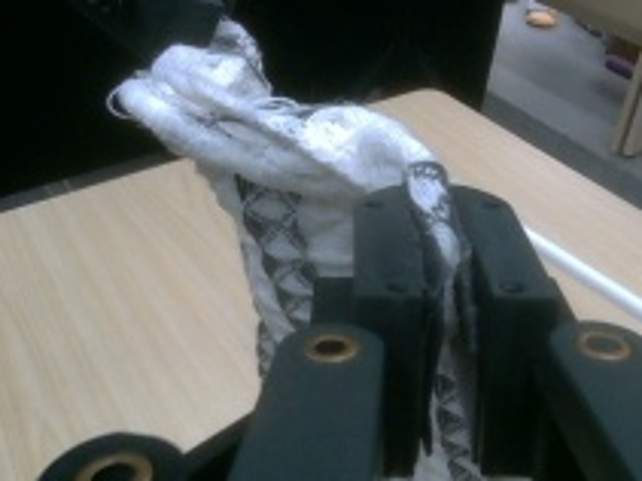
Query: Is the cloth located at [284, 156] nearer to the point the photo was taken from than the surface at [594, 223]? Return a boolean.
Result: True
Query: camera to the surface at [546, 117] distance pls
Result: 78.7 inches.
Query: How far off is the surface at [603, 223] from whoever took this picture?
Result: 23.6 inches.
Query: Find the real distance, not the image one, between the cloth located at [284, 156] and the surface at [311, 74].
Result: 58.7 inches.
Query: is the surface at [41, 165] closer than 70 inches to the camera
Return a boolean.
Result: True
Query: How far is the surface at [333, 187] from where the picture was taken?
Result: 4.2 inches.
